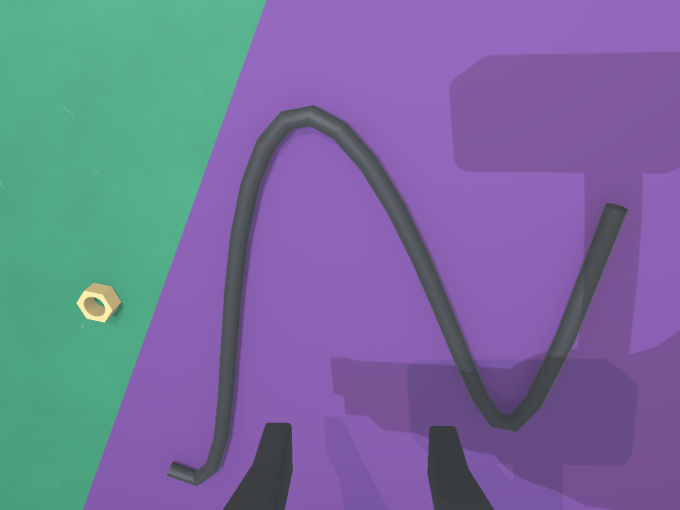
(1) In which lateral direction, left or right, does point (x=624, y=458) sit relative to the gripper?
Options: left | right
Solution: right
(2) Which is closest to the gripper fingers — point (x=674, y=77) or point (x=566, y=465)?
Options: point (x=674, y=77) | point (x=566, y=465)
Solution: point (x=566, y=465)
(3) Tell me the gap between the fingertips and the nut.
Options: 12 cm | 46 cm | 24 cm | 88 cm
Solution: 12 cm
(4) As seen by the hand camera, should the hand move up or down to line up on point (x=624, y=458)?
Options: up | down
Solution: down
